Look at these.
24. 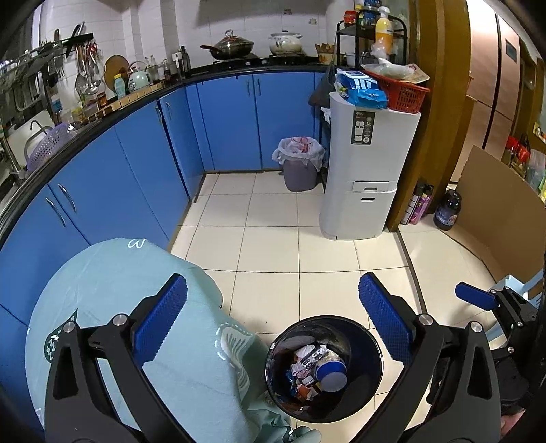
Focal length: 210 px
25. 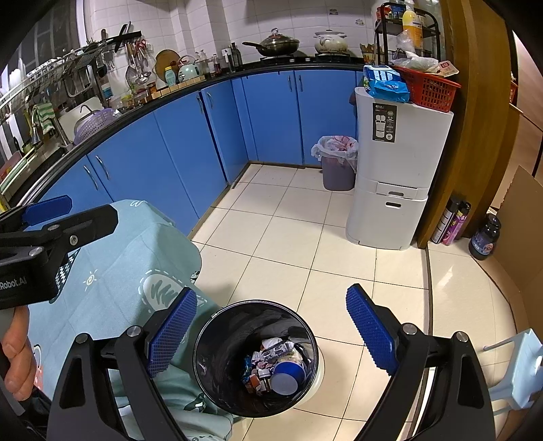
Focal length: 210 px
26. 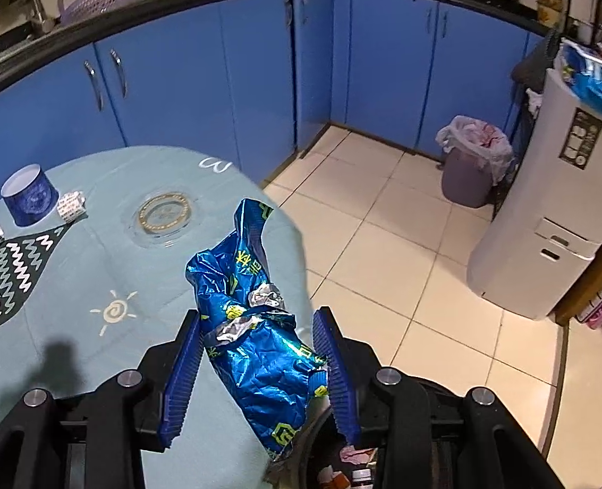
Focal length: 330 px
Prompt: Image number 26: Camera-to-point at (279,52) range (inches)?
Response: 38.8

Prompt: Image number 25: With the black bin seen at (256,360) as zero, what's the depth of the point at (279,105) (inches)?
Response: 28.9

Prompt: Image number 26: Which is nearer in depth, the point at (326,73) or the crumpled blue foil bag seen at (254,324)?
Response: crumpled blue foil bag seen at (254,324)

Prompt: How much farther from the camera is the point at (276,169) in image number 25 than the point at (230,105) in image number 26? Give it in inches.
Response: 26.7

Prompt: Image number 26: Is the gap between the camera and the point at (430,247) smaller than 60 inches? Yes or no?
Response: yes

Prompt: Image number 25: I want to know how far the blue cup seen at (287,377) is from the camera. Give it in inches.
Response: 15.7

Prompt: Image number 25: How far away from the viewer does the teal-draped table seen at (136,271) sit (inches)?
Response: 10.9

